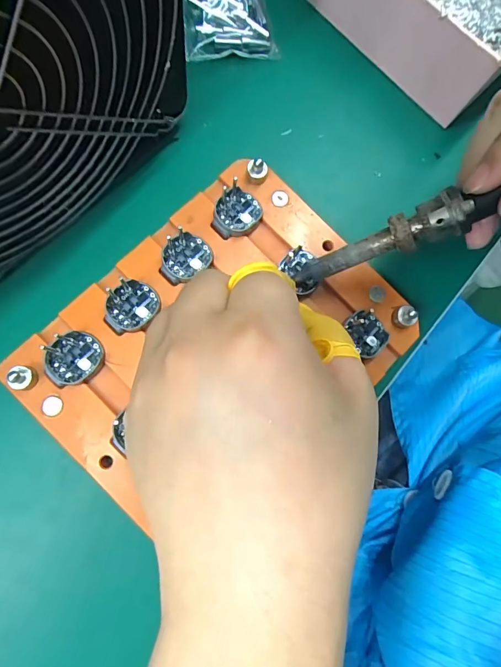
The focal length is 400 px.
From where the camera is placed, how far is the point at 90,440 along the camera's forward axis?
207 millimetres

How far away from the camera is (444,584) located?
0.21m

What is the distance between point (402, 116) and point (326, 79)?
58mm

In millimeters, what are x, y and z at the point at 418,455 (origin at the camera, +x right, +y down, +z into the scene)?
(135, 98, 319)

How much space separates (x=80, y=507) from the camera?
0.721ft

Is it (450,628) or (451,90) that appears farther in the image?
(451,90)

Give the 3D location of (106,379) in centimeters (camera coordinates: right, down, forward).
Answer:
(-7.8, 2.5, 21.3)

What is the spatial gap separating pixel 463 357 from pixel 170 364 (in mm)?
338

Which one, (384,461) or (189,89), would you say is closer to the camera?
(189,89)

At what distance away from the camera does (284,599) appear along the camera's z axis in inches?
4.26

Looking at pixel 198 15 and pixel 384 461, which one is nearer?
pixel 198 15

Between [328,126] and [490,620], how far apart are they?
29.6 centimetres

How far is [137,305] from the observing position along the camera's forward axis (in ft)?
0.71

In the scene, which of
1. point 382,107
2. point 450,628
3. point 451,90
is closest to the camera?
point 450,628

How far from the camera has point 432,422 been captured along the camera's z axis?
0.34m

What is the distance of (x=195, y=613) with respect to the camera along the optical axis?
11.3 centimetres

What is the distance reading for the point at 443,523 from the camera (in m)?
0.22

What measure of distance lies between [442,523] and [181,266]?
0.20m

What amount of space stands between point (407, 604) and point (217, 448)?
0.18 meters

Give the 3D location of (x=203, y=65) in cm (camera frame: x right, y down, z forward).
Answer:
(-3.0, -17.3, 25.5)

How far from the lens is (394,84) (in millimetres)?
272

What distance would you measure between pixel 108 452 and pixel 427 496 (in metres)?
0.21

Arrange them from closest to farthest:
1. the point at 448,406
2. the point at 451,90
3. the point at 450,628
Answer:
1. the point at 450,628
2. the point at 451,90
3. the point at 448,406
